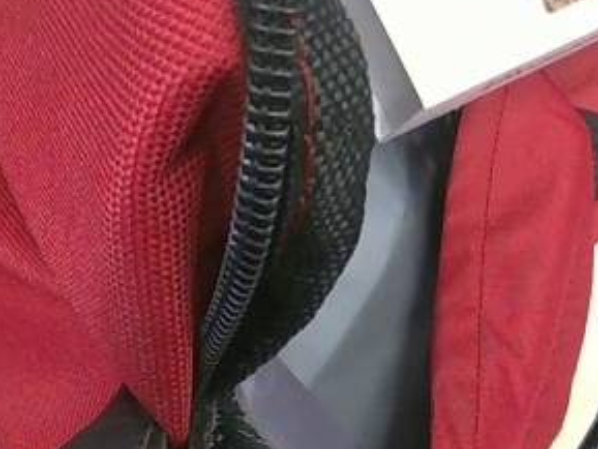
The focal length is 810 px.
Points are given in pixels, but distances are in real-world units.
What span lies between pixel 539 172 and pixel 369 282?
7.9 cm

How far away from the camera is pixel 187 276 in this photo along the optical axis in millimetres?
100

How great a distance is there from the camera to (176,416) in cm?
10.5

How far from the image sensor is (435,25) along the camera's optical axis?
11.00 inches

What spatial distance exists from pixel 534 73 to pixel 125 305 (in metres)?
0.28

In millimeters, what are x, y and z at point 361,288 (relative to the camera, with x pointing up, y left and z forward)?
(-26, -24, 328)

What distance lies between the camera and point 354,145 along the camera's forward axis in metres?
0.10

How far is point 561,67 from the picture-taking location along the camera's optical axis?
0.36m

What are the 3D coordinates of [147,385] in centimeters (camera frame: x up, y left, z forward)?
(-2.1, 2.0, 10.5)

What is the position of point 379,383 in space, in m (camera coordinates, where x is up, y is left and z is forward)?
(-0.063, -0.032, 0.324)

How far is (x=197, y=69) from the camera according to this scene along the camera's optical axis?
0.09m

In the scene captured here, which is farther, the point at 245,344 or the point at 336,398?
the point at 336,398

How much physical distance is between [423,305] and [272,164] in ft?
0.82

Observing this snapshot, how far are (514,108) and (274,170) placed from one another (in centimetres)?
25.9

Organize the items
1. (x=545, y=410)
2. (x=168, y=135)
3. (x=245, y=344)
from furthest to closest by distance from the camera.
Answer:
(x=545, y=410), (x=245, y=344), (x=168, y=135)

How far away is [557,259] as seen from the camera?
0.31 metres

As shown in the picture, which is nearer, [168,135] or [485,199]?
[168,135]

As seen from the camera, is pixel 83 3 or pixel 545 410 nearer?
pixel 83 3

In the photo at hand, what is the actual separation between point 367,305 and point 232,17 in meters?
0.25

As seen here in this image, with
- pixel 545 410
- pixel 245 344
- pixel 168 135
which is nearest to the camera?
pixel 168 135

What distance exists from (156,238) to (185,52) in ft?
0.07

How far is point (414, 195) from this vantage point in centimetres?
33.5

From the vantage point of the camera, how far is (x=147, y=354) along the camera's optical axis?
0.10 meters
